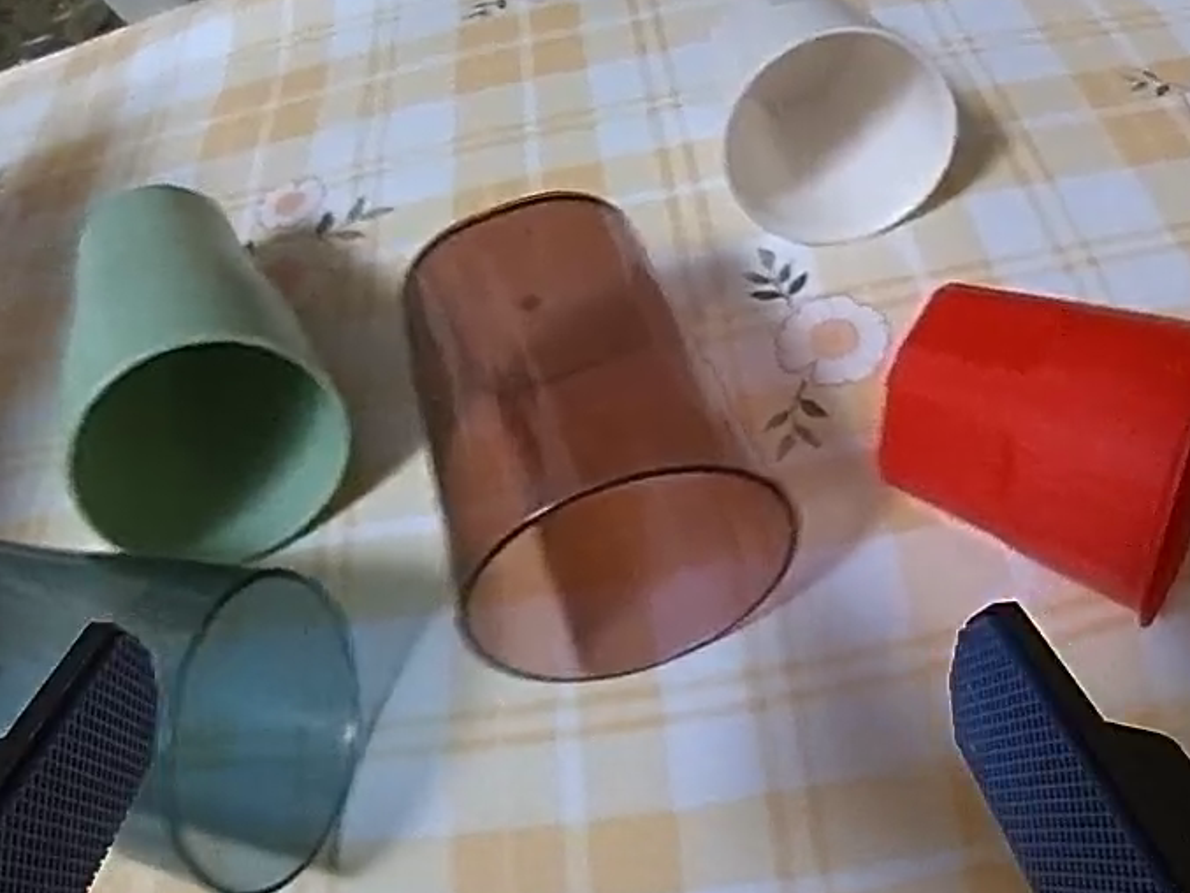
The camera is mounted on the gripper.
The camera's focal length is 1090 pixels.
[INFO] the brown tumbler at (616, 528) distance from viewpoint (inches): 8
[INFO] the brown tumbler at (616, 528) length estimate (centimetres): 11
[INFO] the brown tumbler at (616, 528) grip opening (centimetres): 6
